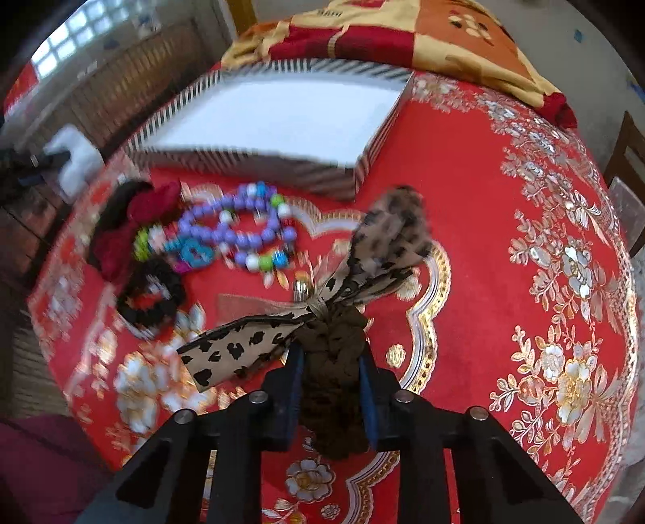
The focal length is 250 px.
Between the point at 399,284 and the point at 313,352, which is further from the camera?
the point at 399,284

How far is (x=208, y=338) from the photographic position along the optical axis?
0.110m

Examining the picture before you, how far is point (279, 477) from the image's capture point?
0.110 m

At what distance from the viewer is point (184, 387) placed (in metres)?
0.135

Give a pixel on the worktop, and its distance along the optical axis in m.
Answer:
[504, 202], 0.162 m

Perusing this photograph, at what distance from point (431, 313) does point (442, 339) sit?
0.055 ft

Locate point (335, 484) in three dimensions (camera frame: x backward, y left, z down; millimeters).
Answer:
(-106, -6, 110)

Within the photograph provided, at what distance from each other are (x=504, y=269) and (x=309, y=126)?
0.220 metres

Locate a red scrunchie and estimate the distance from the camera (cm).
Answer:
(133,225), 16.8 cm

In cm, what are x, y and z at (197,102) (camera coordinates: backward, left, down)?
(-28.6, 21.0, -30.1)

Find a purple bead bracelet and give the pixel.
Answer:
[237,229]

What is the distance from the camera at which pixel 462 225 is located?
15.7 cm

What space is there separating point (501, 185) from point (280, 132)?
0.221 m

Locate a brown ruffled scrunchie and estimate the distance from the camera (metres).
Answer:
[333, 363], 0.105 metres

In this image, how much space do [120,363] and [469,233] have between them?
11.44 inches

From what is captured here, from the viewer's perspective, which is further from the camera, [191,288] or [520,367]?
[191,288]

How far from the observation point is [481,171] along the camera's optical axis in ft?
0.581

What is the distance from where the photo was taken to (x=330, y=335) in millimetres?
113

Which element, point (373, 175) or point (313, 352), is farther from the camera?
point (373, 175)

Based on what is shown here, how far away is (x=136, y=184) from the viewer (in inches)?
7.24

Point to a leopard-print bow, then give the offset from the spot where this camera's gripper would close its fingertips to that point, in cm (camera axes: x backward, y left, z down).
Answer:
[363,258], offset (1.1, -1.7, -5.0)

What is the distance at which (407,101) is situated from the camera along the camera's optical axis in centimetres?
22.7
